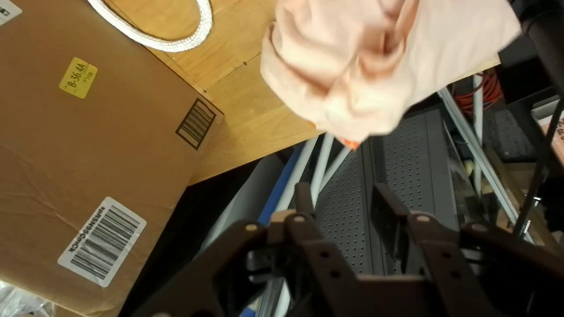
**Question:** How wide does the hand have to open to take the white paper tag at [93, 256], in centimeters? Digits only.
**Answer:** 5

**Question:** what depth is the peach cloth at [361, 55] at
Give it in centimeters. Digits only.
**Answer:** 33

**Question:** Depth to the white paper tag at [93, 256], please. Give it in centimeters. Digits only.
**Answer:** 31

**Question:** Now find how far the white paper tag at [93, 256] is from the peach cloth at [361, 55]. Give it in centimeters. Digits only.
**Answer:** 33

